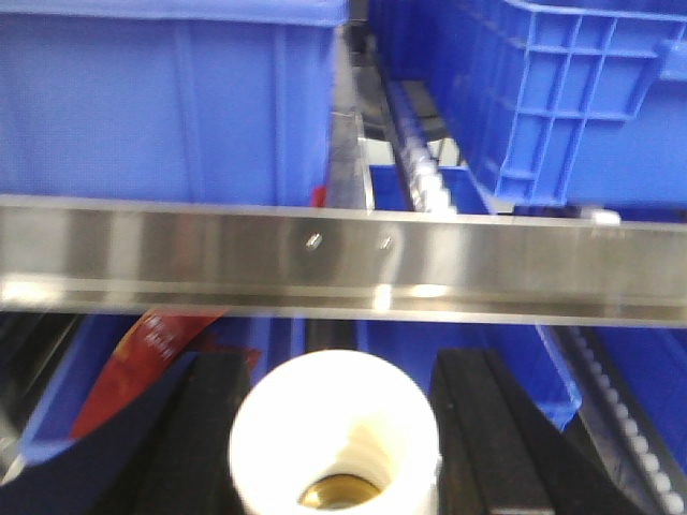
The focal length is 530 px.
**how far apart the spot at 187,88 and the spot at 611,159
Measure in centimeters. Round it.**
Approximately 34 cm.

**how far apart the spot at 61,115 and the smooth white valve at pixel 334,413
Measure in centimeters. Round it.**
Approximately 32 cm.

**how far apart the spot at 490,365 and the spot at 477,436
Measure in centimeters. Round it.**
Approximately 2 cm.

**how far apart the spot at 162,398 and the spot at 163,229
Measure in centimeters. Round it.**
Approximately 31 cm.

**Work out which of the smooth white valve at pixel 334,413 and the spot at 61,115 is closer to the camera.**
The smooth white valve at pixel 334,413.

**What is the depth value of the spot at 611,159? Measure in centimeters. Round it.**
Approximately 44 cm.

